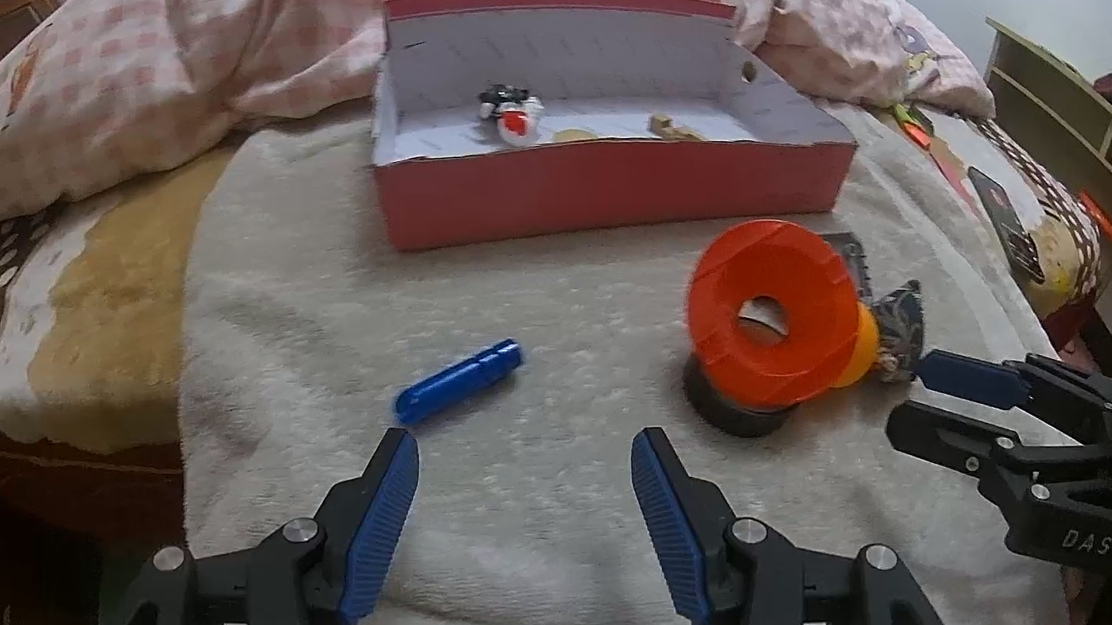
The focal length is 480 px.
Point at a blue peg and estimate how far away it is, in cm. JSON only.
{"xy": [459, 389], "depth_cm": 16.5}
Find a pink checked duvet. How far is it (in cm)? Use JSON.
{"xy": [280, 12], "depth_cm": 29.4}
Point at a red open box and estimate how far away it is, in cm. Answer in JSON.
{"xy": [614, 190], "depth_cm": 22.2}
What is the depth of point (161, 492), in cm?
28.0
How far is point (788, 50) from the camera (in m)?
0.383
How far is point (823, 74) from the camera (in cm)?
38.5
